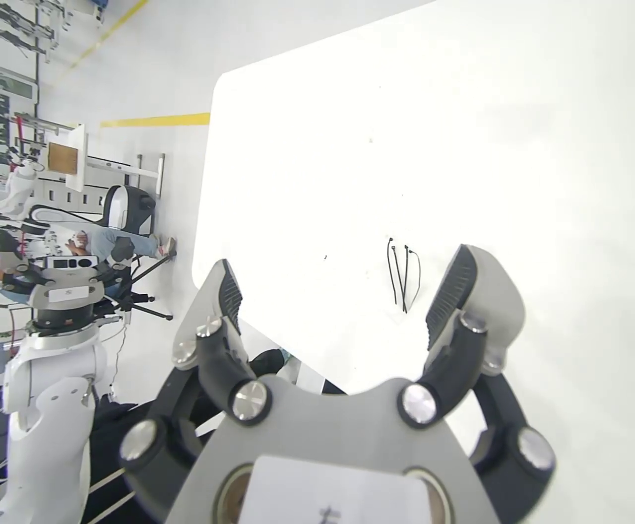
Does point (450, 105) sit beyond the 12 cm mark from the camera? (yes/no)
yes
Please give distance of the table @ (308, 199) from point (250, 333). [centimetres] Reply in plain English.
Roughly 152 cm in a straight line.
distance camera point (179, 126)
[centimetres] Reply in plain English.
Estimated at 220 cm.
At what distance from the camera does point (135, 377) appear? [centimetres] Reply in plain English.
The depth is 279 cm.
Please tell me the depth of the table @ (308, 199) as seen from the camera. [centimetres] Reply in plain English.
About 42 cm.
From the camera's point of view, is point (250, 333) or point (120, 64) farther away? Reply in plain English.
That's point (120, 64).
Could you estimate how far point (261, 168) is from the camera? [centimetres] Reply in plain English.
Somewhere near 50 cm.
